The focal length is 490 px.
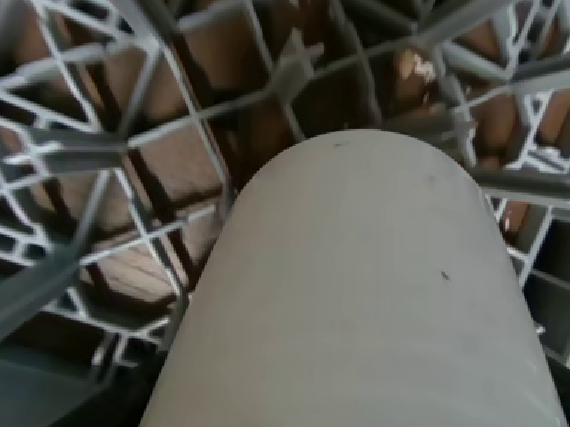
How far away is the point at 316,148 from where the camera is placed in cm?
8.9

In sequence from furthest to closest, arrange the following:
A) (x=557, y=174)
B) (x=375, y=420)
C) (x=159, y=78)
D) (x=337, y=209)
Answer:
1. (x=159, y=78)
2. (x=557, y=174)
3. (x=337, y=209)
4. (x=375, y=420)

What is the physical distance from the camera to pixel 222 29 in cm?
21.8

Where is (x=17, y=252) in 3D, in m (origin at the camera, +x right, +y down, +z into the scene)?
(-0.106, 0.016, 0.212)

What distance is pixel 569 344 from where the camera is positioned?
0.646ft

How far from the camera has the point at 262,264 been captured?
70 millimetres

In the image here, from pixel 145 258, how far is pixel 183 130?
61mm

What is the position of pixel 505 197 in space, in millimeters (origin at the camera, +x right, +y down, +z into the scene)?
(97, -7, 202)

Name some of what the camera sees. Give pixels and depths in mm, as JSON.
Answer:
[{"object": "rack", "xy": [61, 164], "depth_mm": 147}, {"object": "cup", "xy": [357, 314], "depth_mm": 59}]

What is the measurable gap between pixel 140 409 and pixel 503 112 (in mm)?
222

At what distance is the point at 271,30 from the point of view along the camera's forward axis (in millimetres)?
218

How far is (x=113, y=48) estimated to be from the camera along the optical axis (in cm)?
20.8

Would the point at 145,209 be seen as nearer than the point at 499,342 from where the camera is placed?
No

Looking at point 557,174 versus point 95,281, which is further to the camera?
point 95,281

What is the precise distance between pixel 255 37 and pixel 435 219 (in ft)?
0.560

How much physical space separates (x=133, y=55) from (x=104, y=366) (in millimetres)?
134

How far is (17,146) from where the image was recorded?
213 mm

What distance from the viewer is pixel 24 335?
229mm
